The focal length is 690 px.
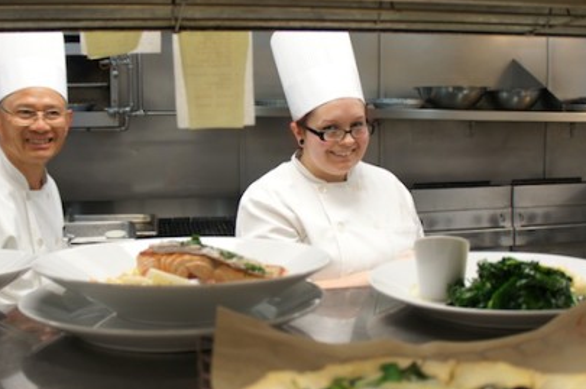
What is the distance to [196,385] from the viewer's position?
0.96 m

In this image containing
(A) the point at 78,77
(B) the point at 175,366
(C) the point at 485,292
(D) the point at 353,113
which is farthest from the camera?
(A) the point at 78,77

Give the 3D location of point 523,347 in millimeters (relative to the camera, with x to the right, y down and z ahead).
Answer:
(317, 211, 962)

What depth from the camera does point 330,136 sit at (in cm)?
285

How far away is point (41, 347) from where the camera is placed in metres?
1.10

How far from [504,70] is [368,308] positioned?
4.07 meters

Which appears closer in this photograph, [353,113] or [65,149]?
[353,113]

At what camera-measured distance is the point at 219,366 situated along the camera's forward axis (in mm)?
866

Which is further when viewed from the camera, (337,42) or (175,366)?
(337,42)

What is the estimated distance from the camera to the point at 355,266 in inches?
110

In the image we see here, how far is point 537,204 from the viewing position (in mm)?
4494

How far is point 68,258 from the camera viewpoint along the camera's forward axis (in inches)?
51.8

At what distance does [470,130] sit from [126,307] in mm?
4226

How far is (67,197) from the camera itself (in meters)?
4.31

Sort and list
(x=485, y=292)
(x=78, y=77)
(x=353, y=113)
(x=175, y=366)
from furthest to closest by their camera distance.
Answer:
(x=78, y=77)
(x=353, y=113)
(x=485, y=292)
(x=175, y=366)

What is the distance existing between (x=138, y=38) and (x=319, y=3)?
1.40 ft

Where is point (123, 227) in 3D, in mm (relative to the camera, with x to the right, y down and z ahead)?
(-920, 181, 3738)

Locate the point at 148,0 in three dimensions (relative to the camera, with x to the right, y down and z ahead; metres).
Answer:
(-0.22, -0.29, 1.04)

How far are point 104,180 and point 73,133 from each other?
35cm

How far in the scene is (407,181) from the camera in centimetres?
483

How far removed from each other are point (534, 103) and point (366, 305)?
353 centimetres

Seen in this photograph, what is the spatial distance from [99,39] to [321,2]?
0.50 m

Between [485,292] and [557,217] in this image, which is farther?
[557,217]
